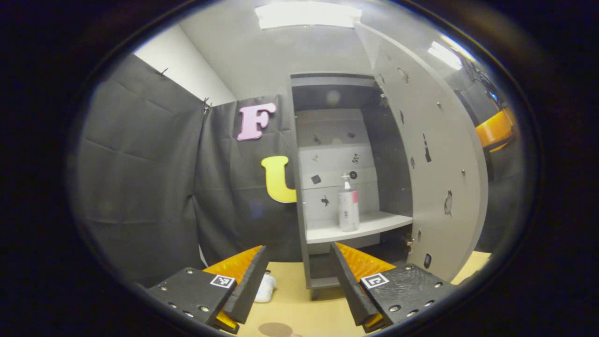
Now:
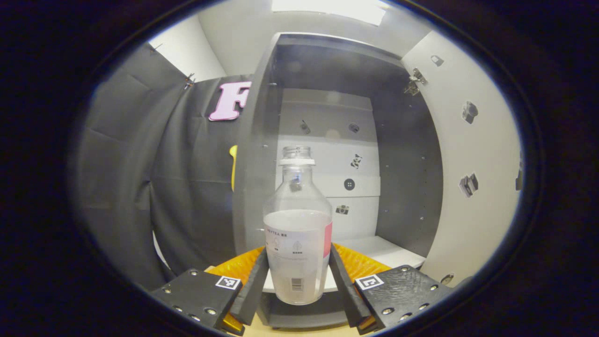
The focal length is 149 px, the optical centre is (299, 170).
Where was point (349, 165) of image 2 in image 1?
[351, 162]
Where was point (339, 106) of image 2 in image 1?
[338, 120]
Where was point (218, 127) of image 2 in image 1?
[246, 144]
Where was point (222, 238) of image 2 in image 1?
[263, 231]
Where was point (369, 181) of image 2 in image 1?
[368, 171]
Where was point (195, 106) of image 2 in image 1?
[222, 129]
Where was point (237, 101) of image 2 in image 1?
[257, 122]
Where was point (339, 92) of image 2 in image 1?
[337, 109]
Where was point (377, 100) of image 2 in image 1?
[365, 111]
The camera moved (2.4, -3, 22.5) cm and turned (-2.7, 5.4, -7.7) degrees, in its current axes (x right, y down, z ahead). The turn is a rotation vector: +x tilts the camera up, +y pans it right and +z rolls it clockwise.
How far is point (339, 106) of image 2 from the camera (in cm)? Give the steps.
Same point in image 1: (338, 120)
Lens distortion: too large to triangulate
Depth by eye ≈ 53.4 cm
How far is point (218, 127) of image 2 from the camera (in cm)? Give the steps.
Same point in image 1: (246, 144)
Lens distortion: too large to triangulate
Depth by eye ≈ 67.8 cm
